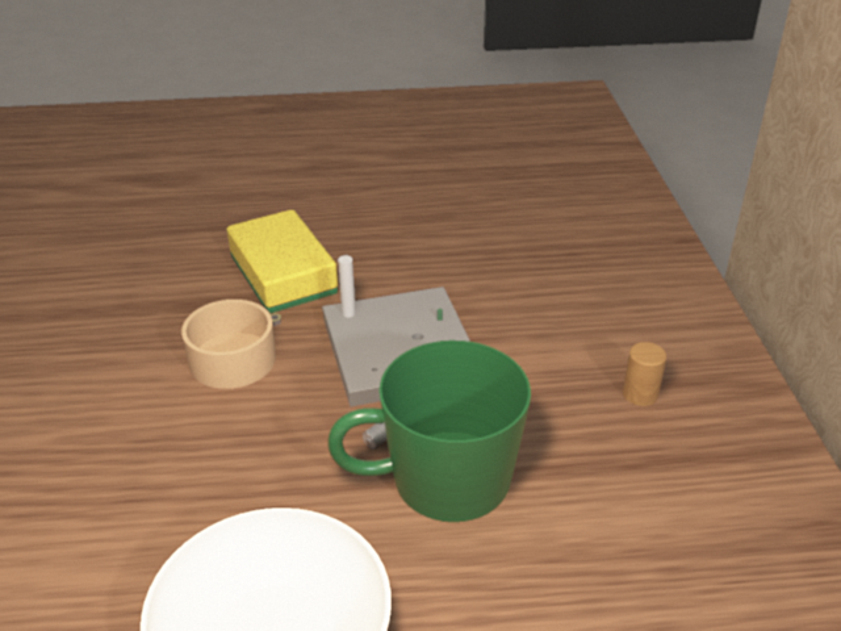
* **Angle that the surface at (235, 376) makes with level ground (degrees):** 89
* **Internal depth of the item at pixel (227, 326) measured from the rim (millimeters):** 31
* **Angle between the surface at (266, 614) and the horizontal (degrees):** 0
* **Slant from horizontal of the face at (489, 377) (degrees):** 84
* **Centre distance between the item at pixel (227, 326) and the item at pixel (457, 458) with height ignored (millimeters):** 209
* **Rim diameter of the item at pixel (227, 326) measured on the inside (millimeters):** 61
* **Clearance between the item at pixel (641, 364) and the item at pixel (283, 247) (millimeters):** 254
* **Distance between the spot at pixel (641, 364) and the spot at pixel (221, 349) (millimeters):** 323
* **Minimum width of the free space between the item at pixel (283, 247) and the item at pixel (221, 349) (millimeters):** 28
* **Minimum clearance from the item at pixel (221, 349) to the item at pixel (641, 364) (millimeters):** 267
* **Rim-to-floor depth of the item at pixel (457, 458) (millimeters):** 76
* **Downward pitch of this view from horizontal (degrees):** 38
